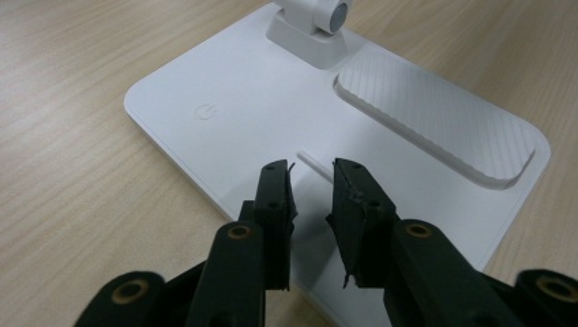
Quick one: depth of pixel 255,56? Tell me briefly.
That's 6 in.
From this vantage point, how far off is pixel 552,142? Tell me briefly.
Maybe 6 in.
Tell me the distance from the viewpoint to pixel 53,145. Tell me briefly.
Close to 6 in.
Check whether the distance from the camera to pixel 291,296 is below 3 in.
No.
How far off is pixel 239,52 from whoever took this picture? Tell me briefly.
I'd estimate 6 in.
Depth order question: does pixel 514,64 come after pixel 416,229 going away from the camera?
Yes.
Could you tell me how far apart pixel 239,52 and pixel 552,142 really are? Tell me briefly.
About 7 in apart.
